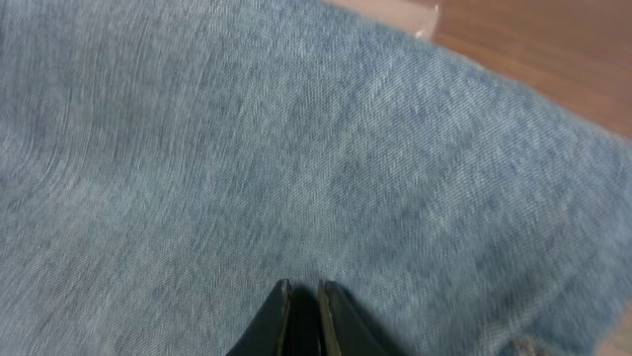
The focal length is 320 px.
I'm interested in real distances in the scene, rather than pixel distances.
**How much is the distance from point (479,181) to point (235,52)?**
approx. 2.7 inches

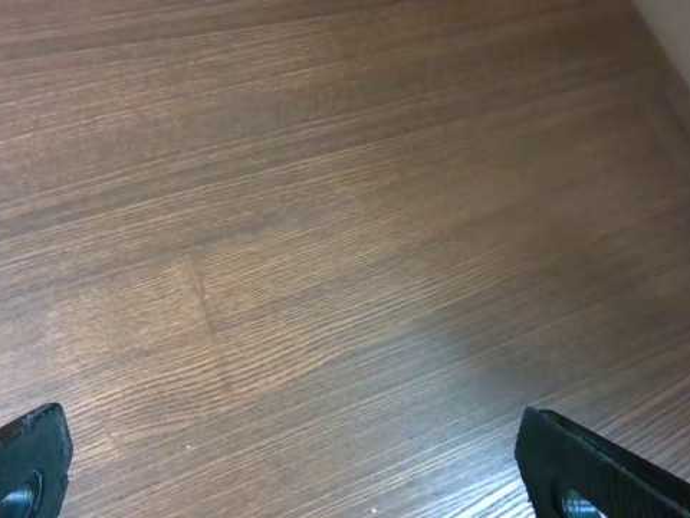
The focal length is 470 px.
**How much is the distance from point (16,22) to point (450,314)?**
approx. 14.9 inches

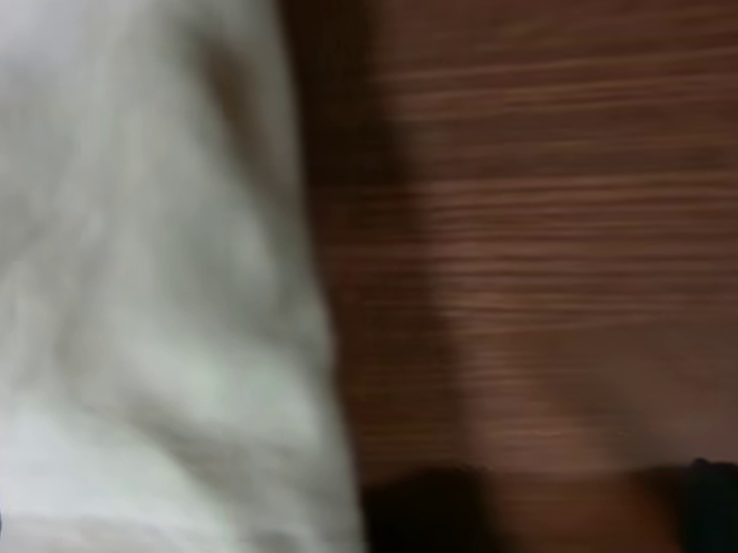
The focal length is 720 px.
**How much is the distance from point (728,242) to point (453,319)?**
approx. 2.7 inches

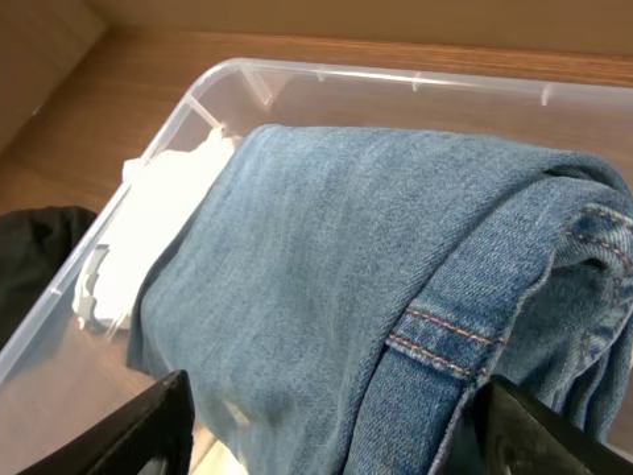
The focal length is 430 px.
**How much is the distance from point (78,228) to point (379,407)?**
approx. 17.7 inches

